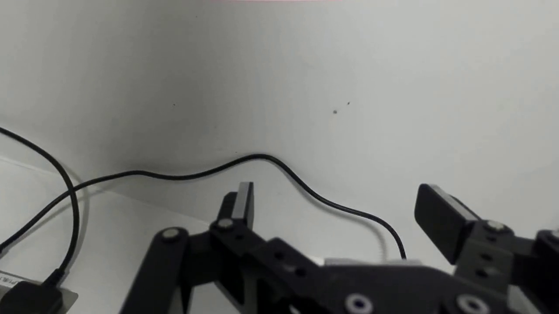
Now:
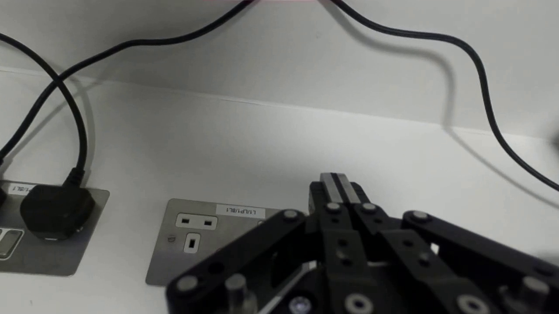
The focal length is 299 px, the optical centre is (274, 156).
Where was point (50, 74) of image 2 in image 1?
[67, 183]
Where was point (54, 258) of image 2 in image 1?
out of view
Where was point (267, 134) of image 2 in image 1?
hidden
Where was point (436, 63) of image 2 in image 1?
[370, 230]
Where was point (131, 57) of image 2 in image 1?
[135, 179]
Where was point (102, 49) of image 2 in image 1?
[115, 170]
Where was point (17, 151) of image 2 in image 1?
[15, 243]
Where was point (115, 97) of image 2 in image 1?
[111, 206]
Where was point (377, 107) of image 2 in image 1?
[324, 253]
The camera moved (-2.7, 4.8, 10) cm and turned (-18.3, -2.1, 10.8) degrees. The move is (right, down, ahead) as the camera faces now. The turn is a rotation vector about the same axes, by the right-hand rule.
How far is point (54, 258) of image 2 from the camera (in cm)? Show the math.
Same point in image 1: out of view, so can't triangulate
Depth ~ 26.2 cm
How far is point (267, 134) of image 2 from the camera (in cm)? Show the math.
Same point in image 1: hidden, so can't triangulate
Depth ~ 38.3 cm
